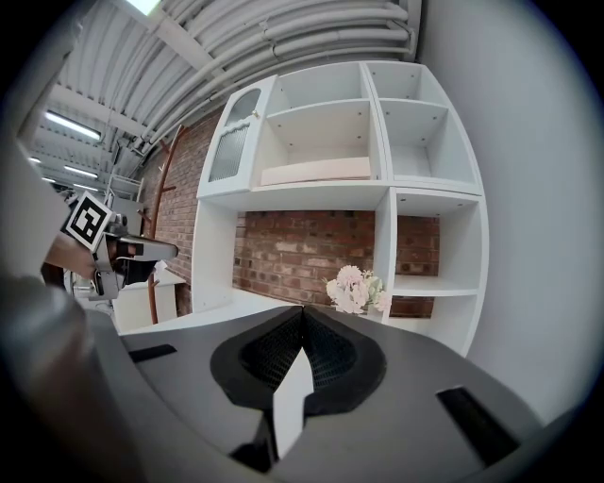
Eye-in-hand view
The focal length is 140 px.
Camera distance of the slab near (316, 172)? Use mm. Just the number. 366
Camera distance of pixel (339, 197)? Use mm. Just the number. 439
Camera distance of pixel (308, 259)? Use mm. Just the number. 677
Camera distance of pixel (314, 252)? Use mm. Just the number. 669
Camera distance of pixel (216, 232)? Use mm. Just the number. 622
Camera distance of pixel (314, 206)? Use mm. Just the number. 570
